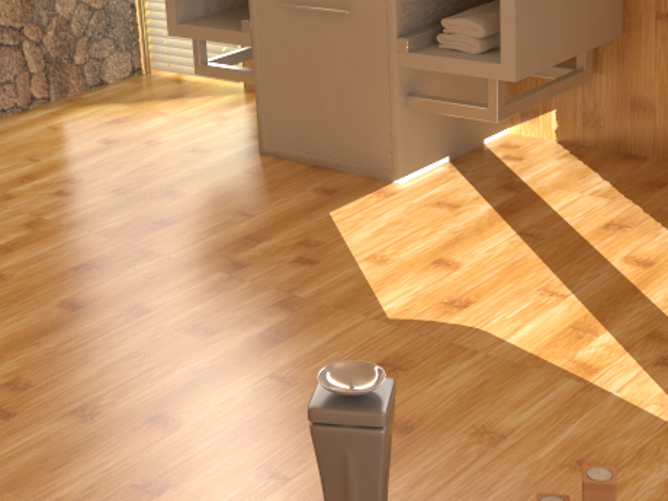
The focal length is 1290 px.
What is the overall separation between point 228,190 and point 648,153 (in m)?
1.07

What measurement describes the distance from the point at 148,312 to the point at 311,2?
105 centimetres

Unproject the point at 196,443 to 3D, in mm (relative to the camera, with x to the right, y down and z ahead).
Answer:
(-226, 317, 2127)

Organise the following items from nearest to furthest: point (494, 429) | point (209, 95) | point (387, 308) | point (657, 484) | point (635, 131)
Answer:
point (657, 484) → point (494, 429) → point (387, 308) → point (635, 131) → point (209, 95)

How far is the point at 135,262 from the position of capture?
113 inches

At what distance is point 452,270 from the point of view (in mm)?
2751

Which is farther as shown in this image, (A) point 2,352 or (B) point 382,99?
(B) point 382,99

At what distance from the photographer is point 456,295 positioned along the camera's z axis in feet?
8.64

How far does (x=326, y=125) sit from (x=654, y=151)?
32.7 inches

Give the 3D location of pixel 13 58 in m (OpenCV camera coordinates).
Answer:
(-1.02, -0.61, 4.01)

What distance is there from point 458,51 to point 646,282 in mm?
770

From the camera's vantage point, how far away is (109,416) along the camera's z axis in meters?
2.22

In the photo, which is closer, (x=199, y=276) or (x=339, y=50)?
(x=199, y=276)

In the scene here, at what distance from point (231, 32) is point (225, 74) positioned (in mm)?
149

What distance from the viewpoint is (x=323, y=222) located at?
120 inches

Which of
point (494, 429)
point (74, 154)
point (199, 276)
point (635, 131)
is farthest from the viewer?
point (74, 154)

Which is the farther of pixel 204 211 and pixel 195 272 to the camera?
pixel 204 211

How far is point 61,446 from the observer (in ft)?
6.99

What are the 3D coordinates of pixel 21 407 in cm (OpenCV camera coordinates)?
(-55, 28, 226)

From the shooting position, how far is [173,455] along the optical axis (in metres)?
2.10

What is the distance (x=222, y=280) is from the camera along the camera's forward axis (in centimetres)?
275

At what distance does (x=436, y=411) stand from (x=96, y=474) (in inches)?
22.7

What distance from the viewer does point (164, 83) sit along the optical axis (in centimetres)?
435
